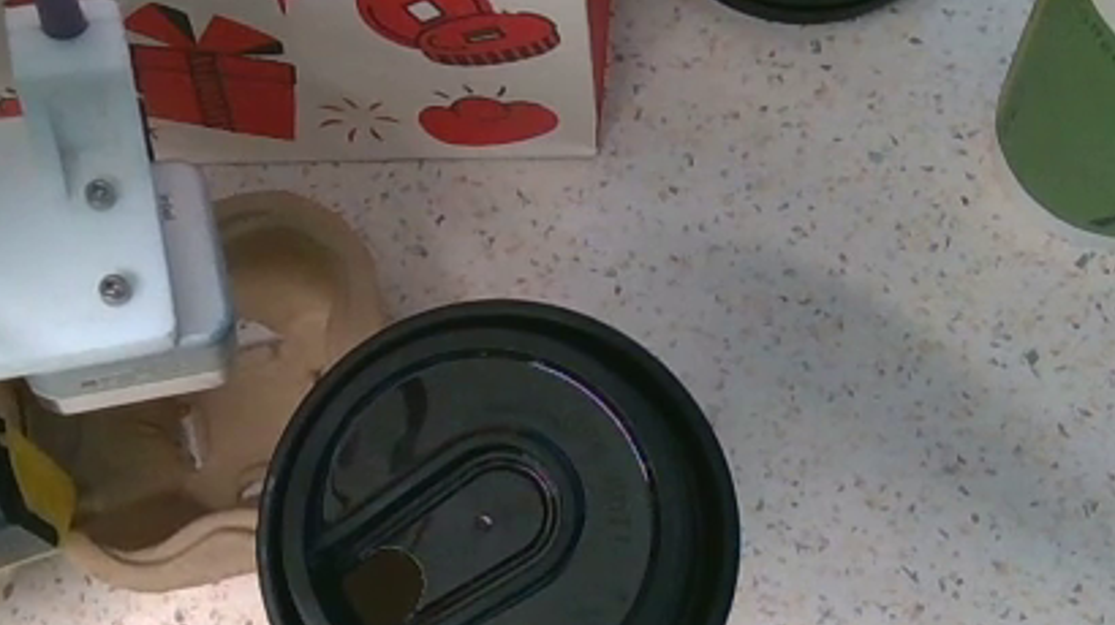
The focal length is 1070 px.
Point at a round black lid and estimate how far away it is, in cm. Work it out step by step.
Location: (499, 506)
Edges: (259, 542), (738, 542)
Apparent size = 738 - 259 = 479 px
Physical size ≈ 8.5 cm
Depth = focal length * physical size / apparent size = 1070 * 8.5 / 479 = 19.0 cm
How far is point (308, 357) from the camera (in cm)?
32.3
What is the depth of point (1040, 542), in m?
0.276
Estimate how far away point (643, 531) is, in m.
0.182
